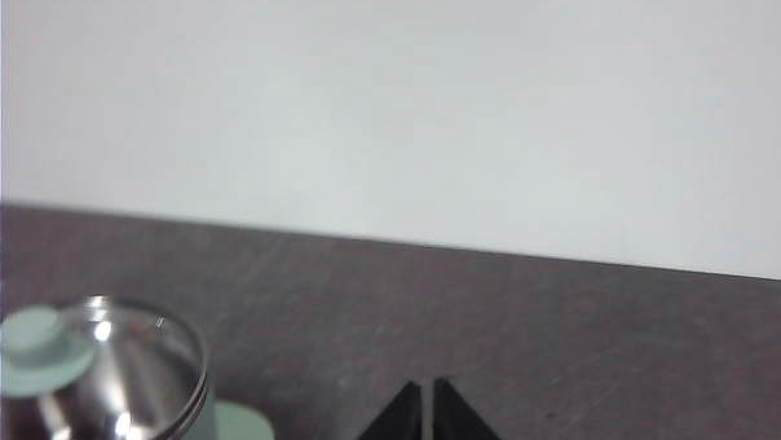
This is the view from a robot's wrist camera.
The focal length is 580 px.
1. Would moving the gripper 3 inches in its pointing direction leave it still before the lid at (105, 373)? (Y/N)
Y
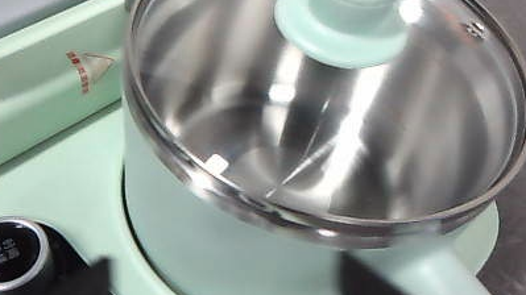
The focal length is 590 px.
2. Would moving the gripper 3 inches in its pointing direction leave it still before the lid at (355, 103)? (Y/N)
Y
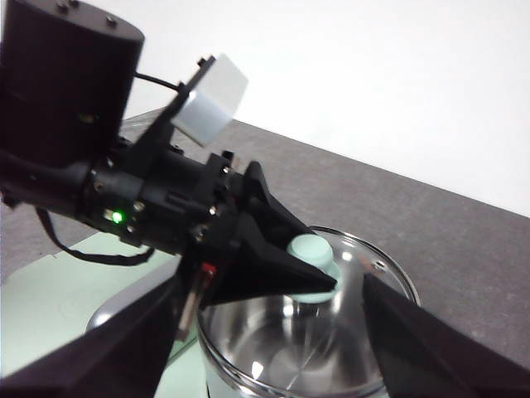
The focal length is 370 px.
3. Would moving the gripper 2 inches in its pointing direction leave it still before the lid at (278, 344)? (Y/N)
Y
